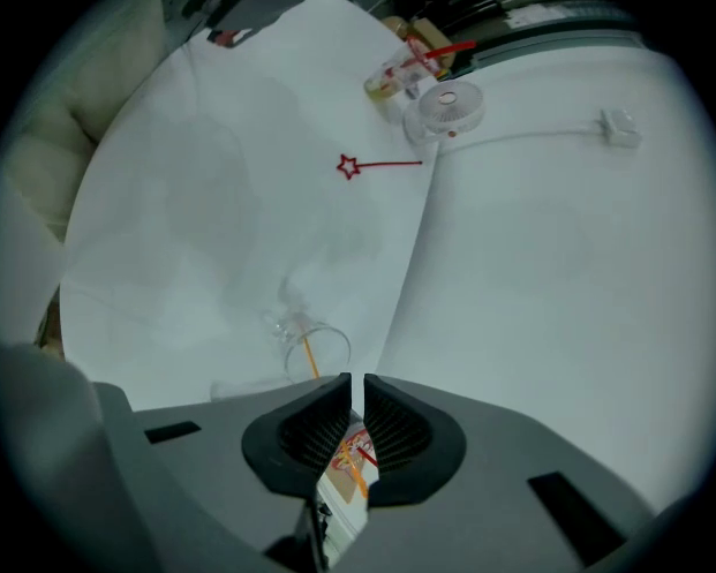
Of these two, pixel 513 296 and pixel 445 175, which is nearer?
pixel 513 296

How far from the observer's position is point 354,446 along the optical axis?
195 mm

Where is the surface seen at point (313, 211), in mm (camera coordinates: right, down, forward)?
(-69, -116, 253)

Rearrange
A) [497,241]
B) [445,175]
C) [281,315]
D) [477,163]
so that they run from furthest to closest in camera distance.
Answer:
[445,175]
[477,163]
[497,241]
[281,315]

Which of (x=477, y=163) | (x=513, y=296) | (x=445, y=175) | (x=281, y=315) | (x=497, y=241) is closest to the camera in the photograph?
(x=281, y=315)

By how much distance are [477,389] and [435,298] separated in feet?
0.81

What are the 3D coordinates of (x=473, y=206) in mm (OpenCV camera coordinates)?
(297, -206, 380)

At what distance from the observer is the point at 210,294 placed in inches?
7.44

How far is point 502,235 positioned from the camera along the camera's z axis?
32.3 cm

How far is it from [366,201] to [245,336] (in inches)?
11.99

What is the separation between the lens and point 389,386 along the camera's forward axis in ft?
0.29

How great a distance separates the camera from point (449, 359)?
38.7cm

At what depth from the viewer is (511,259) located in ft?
1.00

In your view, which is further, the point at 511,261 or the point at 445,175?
the point at 445,175

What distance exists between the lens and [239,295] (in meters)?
0.21

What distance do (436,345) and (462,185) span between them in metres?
0.45

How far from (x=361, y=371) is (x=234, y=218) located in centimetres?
37.8

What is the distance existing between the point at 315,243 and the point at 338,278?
7.2 centimetres

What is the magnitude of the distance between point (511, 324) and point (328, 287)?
0.38 metres

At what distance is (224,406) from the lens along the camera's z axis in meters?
0.21

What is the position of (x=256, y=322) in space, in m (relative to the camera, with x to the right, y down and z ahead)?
(-0.149, 0.052, 0.231)

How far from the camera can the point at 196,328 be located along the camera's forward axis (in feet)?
0.59

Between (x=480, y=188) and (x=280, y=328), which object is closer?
(x=280, y=328)
